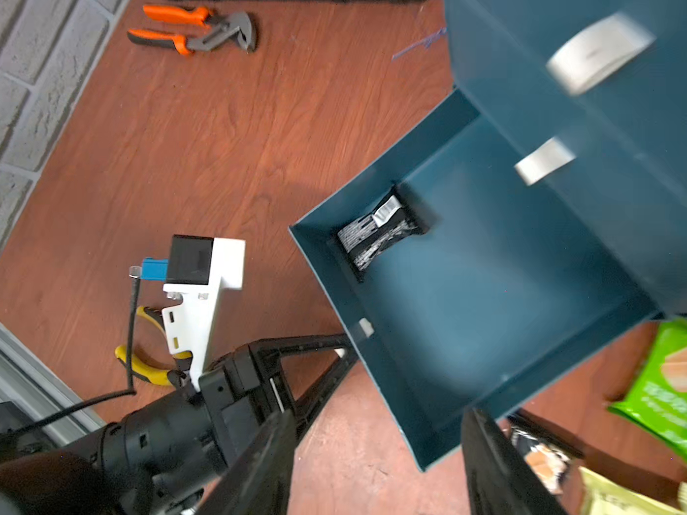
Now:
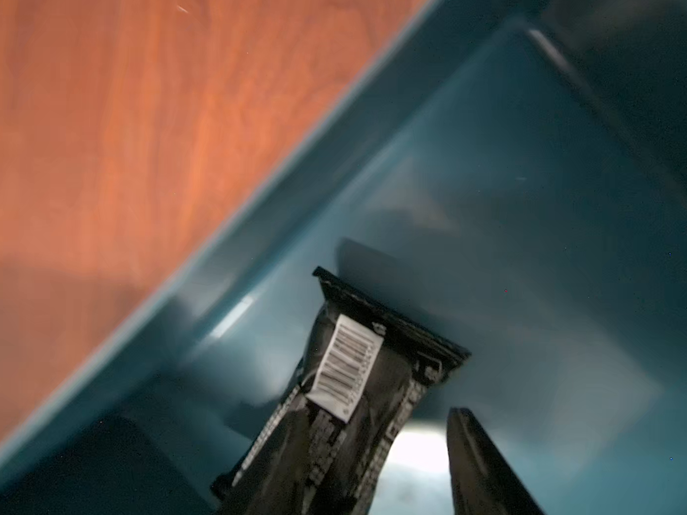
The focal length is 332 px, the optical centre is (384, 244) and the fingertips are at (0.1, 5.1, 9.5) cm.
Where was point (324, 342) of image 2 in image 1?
[384, 202]
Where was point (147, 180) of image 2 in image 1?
[347, 163]
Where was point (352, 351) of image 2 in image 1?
[390, 206]
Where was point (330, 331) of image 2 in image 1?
[387, 200]
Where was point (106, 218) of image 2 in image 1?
[331, 174]
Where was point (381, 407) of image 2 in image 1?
[393, 226]
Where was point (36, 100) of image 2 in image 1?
[316, 135]
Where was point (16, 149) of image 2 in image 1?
[307, 150]
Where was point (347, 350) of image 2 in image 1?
[389, 205]
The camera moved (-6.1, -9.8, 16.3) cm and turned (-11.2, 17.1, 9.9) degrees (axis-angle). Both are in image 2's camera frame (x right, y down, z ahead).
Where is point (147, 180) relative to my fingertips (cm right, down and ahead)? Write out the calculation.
Same point in image 1: (347, 163)
Lens distortion: small, but non-square pixels can throw off triangulation
Estimated depth ≈ 12.1 cm
Right of the camera = (x - centre x) * depth / focal length = (147 - 384) * 12.1 / 332 = -8.6 cm
Down from the camera = (y - centre y) * depth / focal length = (180 - 244) * 12.1 / 332 = -2.3 cm
Offset = (right, down, depth) - fingertips = (-8.6, -2.3, 12.1) - (0.1, 5.1, 9.5) = (-8.7, -7.4, 2.6) cm
Would closing now pinch that exact spot? no
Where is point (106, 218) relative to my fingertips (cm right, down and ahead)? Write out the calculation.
Same point in image 1: (331, 174)
Lens distortion: small, but non-square pixels can throw off triangulation
Estimated depth ≈ 12.1 cm
Right of the camera = (x - centre x) * depth / focal length = (106 - 384) * 12.1 / 332 = -10.1 cm
Down from the camera = (y - centre y) * depth / focal length = (218 - 244) * 12.1 / 332 = -0.9 cm
Offset = (right, down, depth) - fingertips = (-10.1, -0.9, 12.1) - (0.1, 5.1, 9.5) = (-10.2, -6.0, 2.6) cm
Would closing now pinch that exact spot? no
